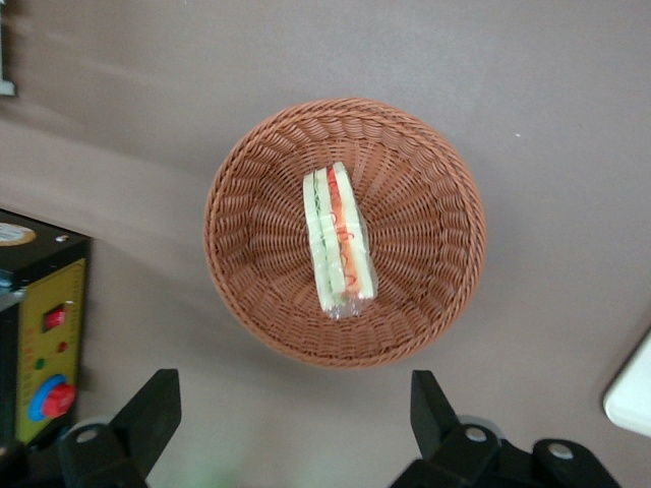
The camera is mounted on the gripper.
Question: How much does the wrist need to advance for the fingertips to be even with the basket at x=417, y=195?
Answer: About 27.4 cm.

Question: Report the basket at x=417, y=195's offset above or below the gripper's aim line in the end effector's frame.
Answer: Up 6.5 cm.

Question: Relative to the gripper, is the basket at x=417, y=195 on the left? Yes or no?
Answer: No

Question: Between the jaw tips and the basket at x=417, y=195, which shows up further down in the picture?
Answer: The jaw tips.

